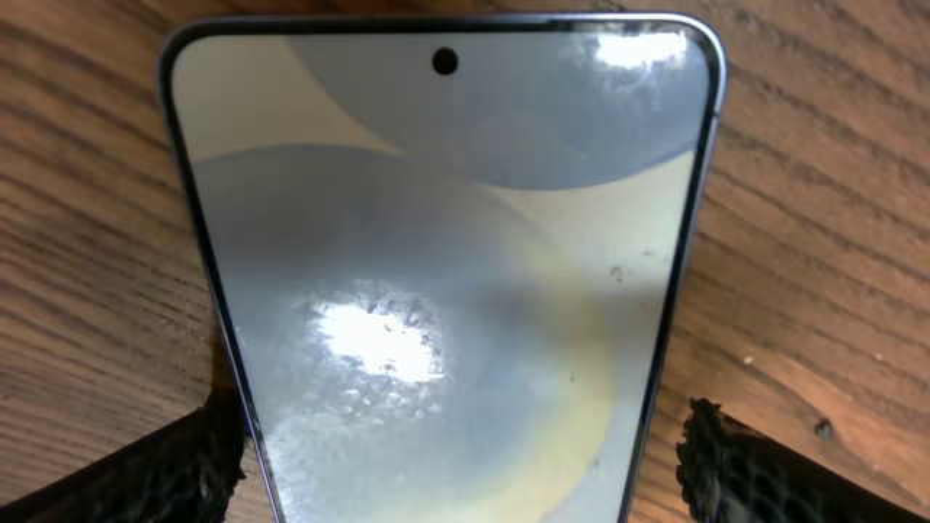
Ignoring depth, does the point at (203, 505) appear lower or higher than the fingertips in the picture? lower
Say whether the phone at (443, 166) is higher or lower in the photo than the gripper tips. higher
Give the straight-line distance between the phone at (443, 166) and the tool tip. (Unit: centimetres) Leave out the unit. 5.4
